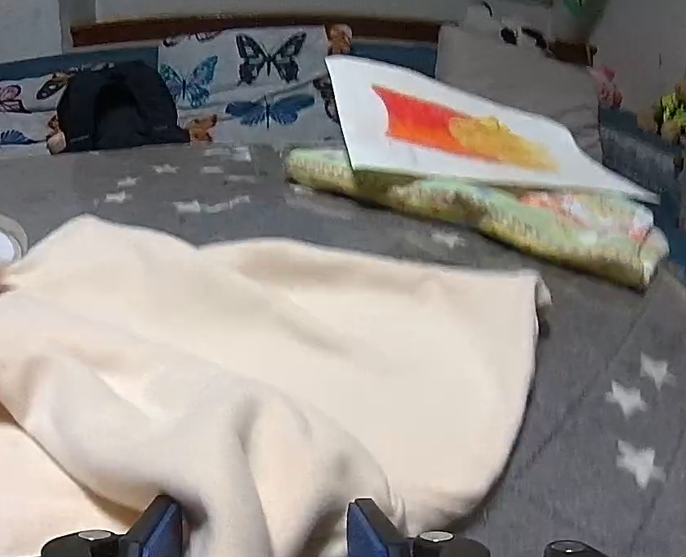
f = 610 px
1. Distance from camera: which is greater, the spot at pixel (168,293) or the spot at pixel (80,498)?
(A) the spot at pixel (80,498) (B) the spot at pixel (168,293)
(B)
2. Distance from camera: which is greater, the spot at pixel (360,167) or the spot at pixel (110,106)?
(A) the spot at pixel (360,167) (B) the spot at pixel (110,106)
(B)
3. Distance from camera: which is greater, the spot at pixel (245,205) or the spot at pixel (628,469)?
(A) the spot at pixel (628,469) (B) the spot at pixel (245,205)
(B)
